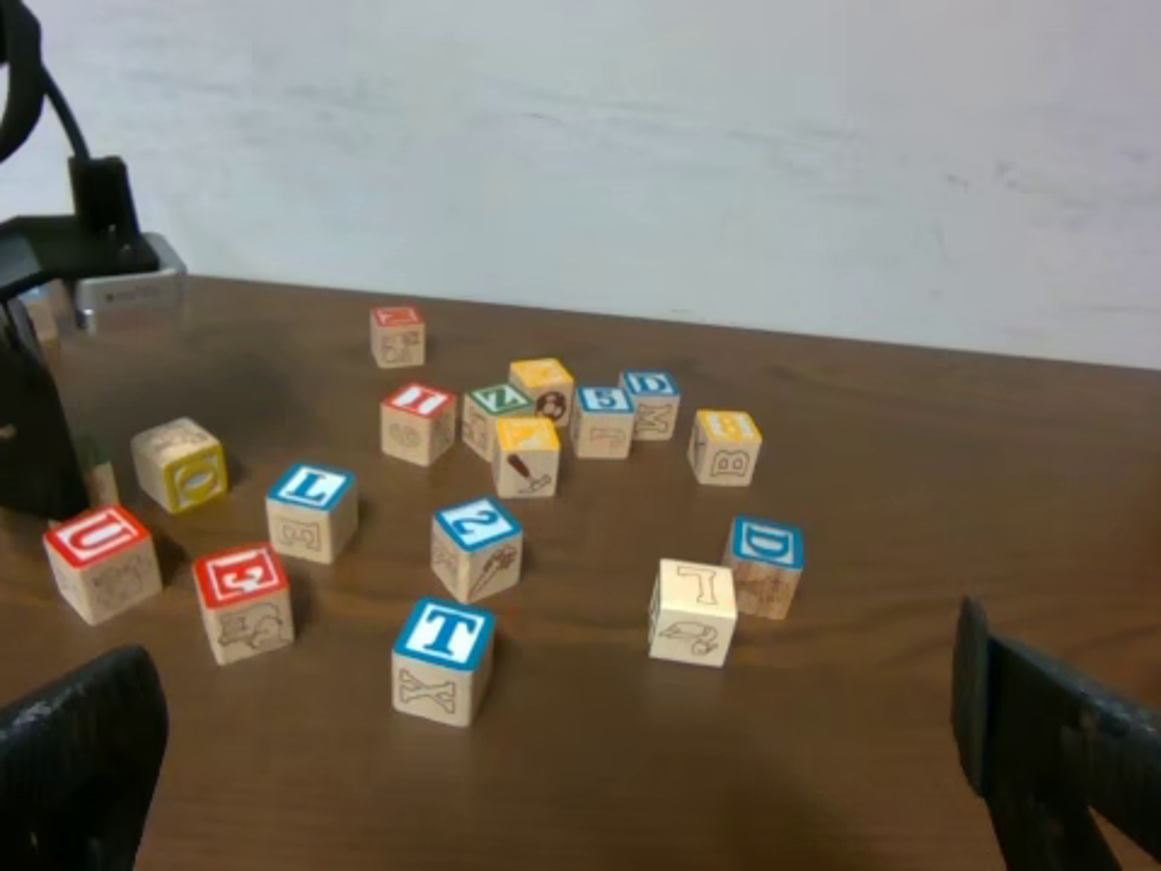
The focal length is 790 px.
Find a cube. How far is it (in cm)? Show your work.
Position in the image: (441, 661)
Edges: (430, 718), (453, 604)
Span in the image = sqrt((453 - 430)**2 + (718 - 604)**2) = 116 px
Physical span ~ 4.1 cm
Depth = focal length * physical span / span in the image = 790 * 4.1 / 116 = 27.9 cm
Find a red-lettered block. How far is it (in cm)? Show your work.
Position in the image: (240, 579)
Edges: (231, 549), (259, 652)
Span in the image = sqrt((259 - 231)**2 + (652 - 549)**2) = 107 px
Physical span ~ 4.1 cm
Depth = focal length * physical span / span in the image = 790 * 4.1 / 107 = 30.3 cm
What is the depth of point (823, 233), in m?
0.595
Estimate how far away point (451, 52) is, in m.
0.530
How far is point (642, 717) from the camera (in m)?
0.299
